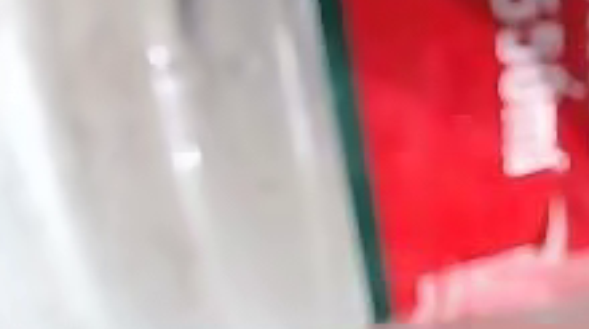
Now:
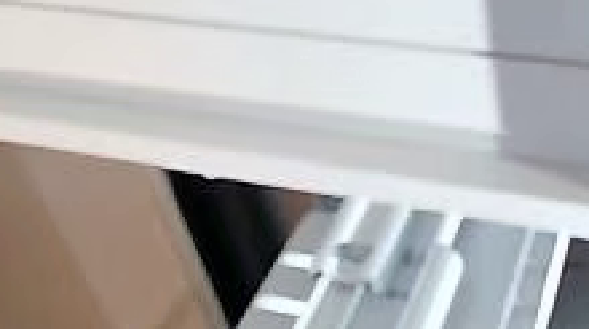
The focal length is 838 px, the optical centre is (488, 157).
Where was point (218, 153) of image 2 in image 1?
out of view
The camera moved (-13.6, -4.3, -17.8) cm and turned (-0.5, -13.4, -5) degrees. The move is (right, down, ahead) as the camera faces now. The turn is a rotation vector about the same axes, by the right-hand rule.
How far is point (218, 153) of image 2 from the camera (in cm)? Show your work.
Match in image 1: out of view, so can't triangulate
Estimated depth ≈ 40.4 cm
